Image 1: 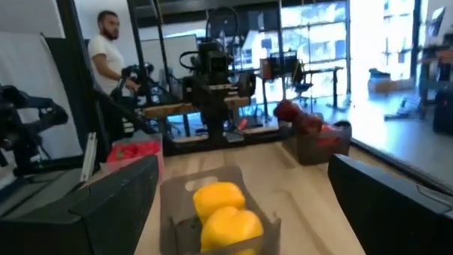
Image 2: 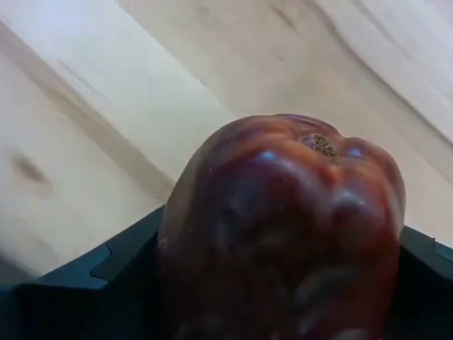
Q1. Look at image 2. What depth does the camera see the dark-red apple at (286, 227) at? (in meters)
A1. 0.06

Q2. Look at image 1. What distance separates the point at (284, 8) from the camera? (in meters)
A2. 4.22

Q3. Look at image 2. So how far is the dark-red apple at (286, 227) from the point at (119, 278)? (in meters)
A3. 0.04

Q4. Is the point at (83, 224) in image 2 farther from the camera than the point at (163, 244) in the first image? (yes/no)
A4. No

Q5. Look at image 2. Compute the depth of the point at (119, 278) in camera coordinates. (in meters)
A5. 0.06

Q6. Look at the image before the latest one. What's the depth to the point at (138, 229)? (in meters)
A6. 0.09

